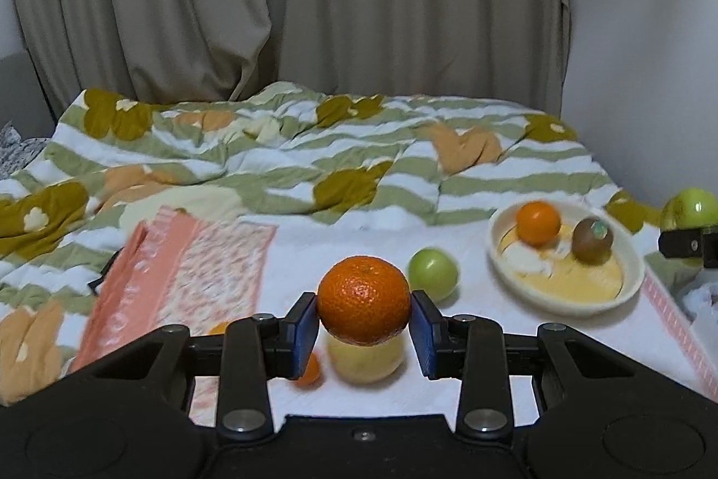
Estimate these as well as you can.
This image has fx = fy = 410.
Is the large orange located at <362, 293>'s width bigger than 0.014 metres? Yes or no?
Yes.
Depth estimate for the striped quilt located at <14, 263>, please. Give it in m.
About 0.685 metres.
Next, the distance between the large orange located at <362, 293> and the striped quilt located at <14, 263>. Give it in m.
About 0.987 metres.
